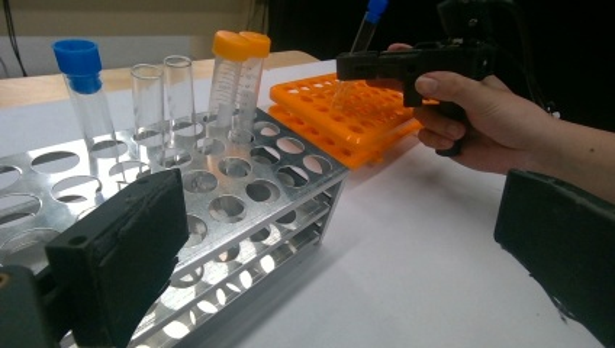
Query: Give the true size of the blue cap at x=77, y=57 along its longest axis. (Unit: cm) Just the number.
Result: 2.2
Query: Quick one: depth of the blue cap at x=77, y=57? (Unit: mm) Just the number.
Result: 127
